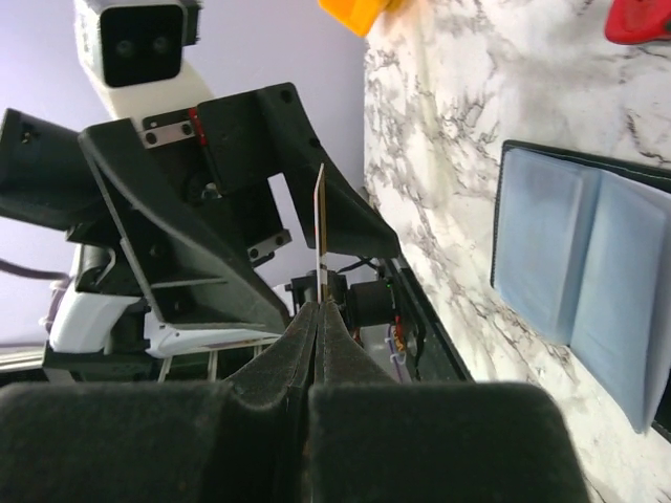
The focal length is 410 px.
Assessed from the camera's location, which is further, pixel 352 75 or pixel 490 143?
pixel 352 75

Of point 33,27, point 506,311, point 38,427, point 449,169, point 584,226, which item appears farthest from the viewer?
point 33,27

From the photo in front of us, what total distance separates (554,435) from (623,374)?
179 mm

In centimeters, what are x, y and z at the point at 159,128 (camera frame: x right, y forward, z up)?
(-9.0, 20.7, 6.3)

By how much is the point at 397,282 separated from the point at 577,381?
0.340 meters

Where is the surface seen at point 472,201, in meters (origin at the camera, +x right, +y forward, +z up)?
(0.107, 0.328, 0.042)

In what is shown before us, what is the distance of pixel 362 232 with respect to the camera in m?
0.217

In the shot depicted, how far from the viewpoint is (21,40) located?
0.586 m

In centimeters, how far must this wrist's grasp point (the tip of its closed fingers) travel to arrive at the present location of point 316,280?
40.1

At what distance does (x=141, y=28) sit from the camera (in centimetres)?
19.1

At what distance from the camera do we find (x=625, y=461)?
0.197 meters

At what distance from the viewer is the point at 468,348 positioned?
36.9cm

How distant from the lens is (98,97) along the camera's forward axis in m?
0.639

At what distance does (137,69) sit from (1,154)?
0.090 m

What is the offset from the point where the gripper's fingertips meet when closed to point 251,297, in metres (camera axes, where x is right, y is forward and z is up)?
(-0.030, 0.020, 0.002)

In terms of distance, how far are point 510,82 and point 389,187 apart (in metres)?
0.322

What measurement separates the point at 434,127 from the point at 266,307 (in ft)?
0.951

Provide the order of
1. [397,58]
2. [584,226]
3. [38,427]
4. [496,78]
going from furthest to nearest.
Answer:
[397,58] → [496,78] → [584,226] → [38,427]

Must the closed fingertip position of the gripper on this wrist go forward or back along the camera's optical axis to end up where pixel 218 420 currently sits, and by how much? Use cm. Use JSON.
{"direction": "back", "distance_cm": 11.4}

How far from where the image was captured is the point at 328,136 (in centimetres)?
73.8

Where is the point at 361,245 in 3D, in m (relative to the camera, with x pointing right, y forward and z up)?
(0.012, 0.221, 0.004)

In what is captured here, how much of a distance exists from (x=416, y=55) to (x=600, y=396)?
343 millimetres

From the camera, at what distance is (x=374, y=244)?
8.48 inches

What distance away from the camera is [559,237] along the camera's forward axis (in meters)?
0.209

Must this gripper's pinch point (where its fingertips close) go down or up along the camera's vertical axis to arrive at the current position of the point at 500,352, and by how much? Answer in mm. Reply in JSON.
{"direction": "down", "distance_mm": 55}

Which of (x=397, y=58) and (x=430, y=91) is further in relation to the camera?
(x=397, y=58)
